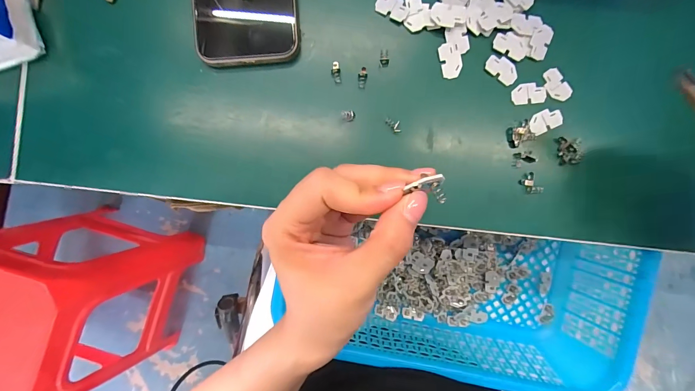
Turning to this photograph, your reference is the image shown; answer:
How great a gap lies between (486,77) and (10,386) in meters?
0.85

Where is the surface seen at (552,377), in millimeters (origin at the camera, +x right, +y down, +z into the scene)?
(211, 187, 328)

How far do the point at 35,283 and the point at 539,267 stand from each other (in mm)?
803

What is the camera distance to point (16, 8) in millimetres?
234

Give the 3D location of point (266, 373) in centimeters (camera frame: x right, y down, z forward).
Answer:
(-5.2, 11.3, 20.3)

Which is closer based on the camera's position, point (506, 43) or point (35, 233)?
point (506, 43)

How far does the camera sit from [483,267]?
0.38 m

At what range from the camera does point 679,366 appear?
96.4 centimetres

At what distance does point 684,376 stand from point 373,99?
1.37m

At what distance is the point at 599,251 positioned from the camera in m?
0.35

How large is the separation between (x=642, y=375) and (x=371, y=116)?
1.36 m

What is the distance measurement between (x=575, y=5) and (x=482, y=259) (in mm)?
265

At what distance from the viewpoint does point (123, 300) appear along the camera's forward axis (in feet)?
3.25

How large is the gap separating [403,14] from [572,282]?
35.0cm

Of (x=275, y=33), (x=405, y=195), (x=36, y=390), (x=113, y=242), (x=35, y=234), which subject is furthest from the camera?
(x=113, y=242)

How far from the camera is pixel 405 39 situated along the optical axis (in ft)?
0.82

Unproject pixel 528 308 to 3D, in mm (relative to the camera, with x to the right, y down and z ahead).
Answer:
(219, 136, 385)

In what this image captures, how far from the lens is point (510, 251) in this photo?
0.38 m

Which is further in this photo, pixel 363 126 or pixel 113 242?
pixel 113 242

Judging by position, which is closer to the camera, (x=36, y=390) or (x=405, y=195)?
(x=405, y=195)

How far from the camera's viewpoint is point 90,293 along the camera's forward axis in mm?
606

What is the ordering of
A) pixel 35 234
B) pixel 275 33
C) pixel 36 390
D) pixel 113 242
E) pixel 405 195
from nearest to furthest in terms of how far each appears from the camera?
pixel 405 195 < pixel 275 33 < pixel 36 390 < pixel 35 234 < pixel 113 242

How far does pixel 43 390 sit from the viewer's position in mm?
566
